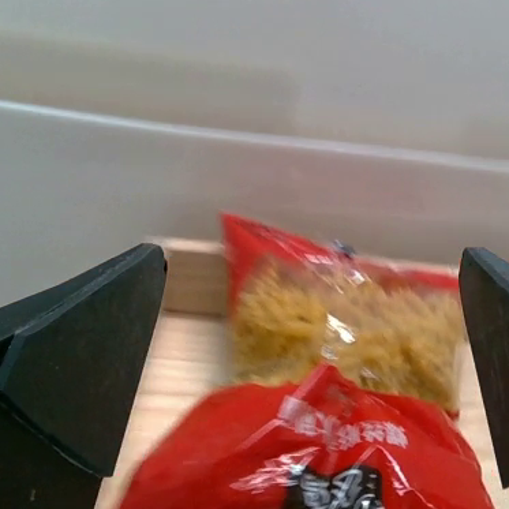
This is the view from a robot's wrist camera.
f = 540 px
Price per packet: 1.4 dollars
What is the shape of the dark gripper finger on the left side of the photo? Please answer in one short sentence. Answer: It is an angular wedge with straight edges.
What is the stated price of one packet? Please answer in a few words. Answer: 1.4 dollars per packet
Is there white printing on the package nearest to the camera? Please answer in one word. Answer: Yes
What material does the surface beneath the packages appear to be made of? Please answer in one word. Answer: Wood
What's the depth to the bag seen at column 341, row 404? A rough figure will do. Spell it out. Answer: twenty-two centimetres
